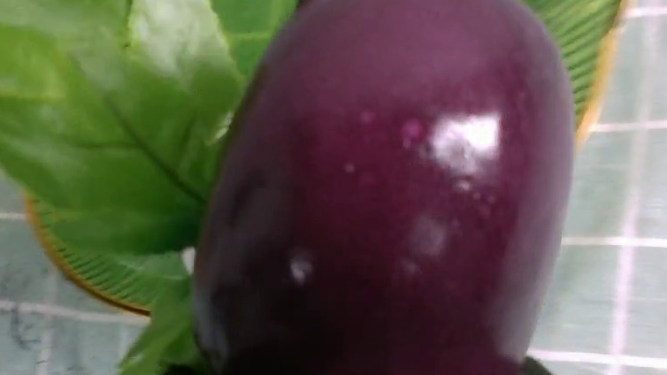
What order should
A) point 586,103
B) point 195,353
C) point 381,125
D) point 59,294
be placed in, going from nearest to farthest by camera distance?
point 381,125 < point 195,353 < point 586,103 < point 59,294

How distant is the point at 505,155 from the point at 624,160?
20.8 centimetres

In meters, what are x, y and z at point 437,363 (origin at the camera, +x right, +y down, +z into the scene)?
(0.011, 0.019, 0.087)

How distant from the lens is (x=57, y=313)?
0.349 meters

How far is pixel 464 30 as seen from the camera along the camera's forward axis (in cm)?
8.9

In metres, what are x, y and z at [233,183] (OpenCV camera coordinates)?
(-0.012, 0.000, 0.094)

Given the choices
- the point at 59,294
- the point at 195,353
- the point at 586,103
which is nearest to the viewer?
the point at 195,353

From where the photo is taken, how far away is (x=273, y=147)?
8.9 cm

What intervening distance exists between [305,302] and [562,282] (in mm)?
212

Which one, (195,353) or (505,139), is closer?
(505,139)

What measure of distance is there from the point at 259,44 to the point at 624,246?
0.162 meters

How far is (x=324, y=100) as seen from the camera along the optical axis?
0.285 ft

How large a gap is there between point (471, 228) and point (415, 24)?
2.4 cm

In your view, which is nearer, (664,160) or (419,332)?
(419,332)

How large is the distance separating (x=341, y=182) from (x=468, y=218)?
14mm

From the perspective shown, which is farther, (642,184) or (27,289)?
(27,289)

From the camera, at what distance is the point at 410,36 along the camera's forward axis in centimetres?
8.9

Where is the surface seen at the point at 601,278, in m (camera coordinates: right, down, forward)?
(0.092, 0.031, 0.276)

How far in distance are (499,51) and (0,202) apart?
329mm

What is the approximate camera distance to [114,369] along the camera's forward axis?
1.087 feet

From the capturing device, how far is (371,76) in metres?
0.087

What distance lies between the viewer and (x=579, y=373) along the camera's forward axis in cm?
27.5

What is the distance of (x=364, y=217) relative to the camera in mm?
83
